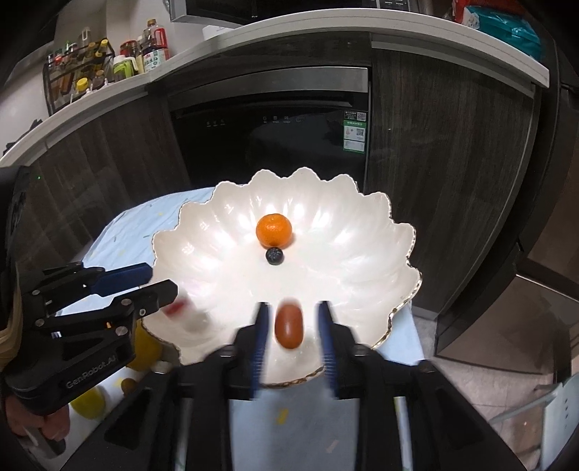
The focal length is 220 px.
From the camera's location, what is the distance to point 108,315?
0.286 ft

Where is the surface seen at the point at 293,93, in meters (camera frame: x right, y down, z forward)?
(0.002, -0.313, 0.370)

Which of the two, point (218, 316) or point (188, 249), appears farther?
point (188, 249)

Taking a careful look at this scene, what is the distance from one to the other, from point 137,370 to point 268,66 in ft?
1.770

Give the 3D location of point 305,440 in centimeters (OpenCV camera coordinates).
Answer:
(1.0, 15.5, 13.2)

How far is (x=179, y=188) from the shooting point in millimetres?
726

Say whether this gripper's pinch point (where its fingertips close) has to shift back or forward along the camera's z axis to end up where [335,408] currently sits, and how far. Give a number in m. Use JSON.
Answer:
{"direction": "forward", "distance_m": 0.021}

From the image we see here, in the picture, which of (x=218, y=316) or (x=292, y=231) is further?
(x=292, y=231)

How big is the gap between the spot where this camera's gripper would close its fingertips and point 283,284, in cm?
11.7

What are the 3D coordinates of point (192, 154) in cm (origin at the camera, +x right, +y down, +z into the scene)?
(-32.3, -30.4, 62.3)

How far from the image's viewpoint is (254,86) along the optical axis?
0.386 meters

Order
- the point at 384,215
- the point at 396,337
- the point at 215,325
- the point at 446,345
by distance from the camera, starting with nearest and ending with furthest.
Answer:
the point at 396,337, the point at 215,325, the point at 384,215, the point at 446,345

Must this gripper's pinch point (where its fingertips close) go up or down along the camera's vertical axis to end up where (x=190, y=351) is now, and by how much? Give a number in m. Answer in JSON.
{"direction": "down", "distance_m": 0.045}

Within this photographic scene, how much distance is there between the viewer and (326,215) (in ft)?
0.962

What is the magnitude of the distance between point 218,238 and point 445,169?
417 millimetres

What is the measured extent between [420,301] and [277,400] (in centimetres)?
60.2

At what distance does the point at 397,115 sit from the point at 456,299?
20.54 inches

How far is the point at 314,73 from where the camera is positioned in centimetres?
32.0

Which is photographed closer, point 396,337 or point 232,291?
point 396,337

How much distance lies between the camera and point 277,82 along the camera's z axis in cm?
36.2

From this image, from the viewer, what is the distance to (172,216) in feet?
1.242

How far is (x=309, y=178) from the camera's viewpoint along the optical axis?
0.305 metres

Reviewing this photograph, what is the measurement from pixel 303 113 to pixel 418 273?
388 millimetres

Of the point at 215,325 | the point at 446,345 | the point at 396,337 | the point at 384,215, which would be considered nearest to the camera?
the point at 396,337

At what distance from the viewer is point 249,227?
31.0 centimetres

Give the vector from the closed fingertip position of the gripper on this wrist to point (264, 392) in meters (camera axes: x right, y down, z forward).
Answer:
(-0.026, 0.090, 0.038)

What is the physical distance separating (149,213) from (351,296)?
423 millimetres
